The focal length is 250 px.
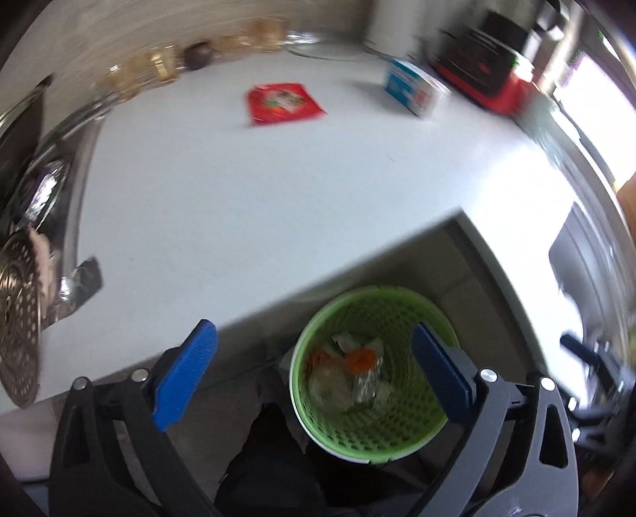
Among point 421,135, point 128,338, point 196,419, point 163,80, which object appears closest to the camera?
point 128,338

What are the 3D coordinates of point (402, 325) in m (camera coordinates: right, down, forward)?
(0.169, 0.125, 0.428)

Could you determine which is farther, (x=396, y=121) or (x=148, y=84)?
(x=148, y=84)

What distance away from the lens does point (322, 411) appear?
1.381 ft

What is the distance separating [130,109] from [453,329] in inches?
27.58

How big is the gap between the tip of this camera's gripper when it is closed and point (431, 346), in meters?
0.066

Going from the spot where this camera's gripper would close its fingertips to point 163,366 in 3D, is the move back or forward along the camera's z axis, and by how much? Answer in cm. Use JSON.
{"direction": "back", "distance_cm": 6.2}

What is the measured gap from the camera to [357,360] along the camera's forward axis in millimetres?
479

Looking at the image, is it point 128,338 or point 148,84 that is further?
point 148,84

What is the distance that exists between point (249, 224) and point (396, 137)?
222mm

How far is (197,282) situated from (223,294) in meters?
0.026

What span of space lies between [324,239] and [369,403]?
17.95 inches

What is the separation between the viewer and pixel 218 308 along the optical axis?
174 mm

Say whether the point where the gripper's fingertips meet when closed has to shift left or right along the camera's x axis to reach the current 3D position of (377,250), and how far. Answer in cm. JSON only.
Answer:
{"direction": "right", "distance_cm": 5.5}

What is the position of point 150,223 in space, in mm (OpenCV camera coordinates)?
(-161, -35, 202)

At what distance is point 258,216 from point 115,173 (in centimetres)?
23.1

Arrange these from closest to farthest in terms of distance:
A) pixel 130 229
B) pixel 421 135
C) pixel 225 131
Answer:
1. pixel 130 229
2. pixel 225 131
3. pixel 421 135

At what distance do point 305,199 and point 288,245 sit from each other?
51 mm

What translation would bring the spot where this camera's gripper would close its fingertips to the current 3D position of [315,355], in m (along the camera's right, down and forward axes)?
(0.006, 0.176, 0.374)

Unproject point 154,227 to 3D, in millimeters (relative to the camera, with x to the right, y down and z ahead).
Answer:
(-155, -31, 201)

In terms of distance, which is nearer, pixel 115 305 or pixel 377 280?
pixel 115 305

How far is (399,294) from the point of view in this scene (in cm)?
35.4

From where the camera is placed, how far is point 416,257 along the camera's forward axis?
0.358m

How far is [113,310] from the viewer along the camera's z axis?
0.162m

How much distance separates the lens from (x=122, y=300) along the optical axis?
0.549 feet

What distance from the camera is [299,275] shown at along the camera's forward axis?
0.191 meters

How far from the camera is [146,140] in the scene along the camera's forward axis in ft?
0.851
